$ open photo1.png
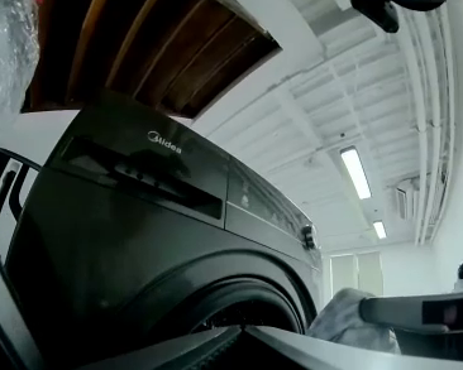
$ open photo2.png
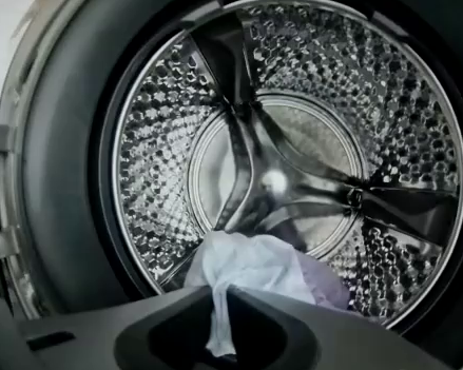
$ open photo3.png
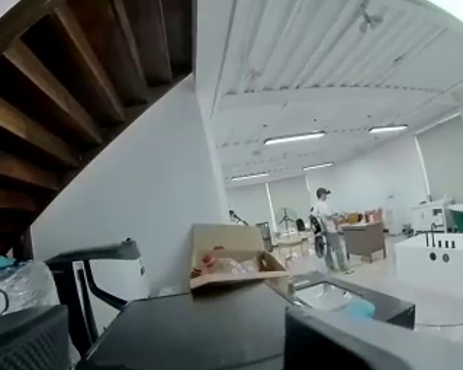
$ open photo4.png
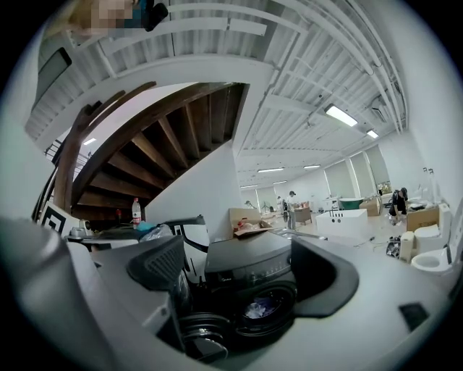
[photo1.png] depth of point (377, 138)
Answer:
7.0 ft
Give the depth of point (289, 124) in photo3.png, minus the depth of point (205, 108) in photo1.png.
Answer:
6.0 ft
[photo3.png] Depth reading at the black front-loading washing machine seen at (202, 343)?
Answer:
1.4 ft
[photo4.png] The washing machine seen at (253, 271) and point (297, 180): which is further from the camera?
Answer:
Point (297, 180)
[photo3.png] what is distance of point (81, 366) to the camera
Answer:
1.0 ft
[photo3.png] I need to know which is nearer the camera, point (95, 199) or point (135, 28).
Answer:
Point (135, 28)
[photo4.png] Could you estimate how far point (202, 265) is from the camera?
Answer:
3.7 ft
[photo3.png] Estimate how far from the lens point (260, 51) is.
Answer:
6.7 ft
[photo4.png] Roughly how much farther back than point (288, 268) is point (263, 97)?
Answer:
2.0 ft
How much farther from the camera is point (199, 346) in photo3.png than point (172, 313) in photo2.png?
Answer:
1.2 ft
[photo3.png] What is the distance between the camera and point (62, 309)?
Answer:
0.2 ft
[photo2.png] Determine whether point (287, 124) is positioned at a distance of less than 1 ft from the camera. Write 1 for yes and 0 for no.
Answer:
0
